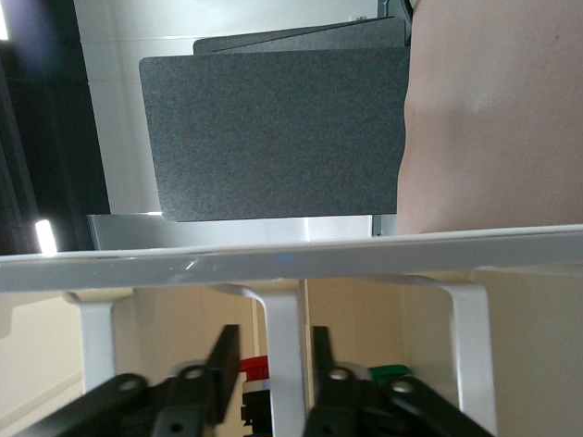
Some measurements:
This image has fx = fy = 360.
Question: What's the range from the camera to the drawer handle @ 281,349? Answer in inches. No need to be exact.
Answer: It's about 5 in away.

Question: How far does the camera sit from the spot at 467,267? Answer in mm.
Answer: The spot at 467,267 sits about 117 mm away.

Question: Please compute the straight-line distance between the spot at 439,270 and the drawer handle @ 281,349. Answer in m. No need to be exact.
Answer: About 0.06 m.

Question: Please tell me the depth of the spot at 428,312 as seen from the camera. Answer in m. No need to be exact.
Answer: Around 0.16 m.

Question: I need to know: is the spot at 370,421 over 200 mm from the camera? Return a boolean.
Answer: False

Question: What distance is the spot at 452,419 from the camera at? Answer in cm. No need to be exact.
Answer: It's 9 cm away.

